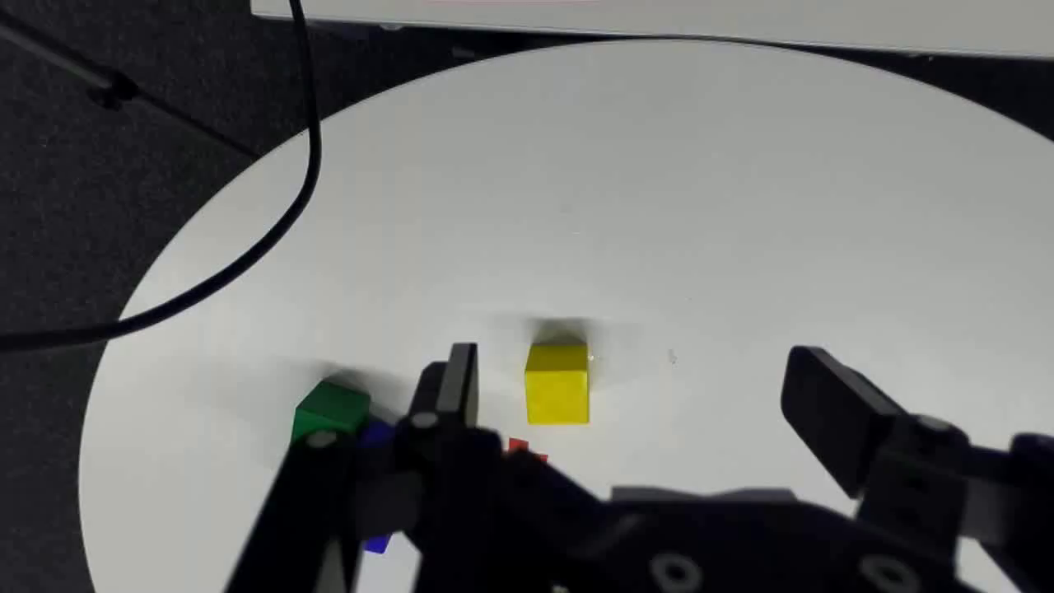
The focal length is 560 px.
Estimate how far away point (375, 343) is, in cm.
50.7
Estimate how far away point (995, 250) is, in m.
0.419
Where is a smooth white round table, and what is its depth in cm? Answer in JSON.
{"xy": [683, 205], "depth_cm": 43.6}
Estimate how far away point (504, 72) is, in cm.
42.0
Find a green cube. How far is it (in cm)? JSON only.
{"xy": [333, 408], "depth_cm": 49.4}
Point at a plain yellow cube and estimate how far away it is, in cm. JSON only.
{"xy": [557, 398], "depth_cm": 44.6}
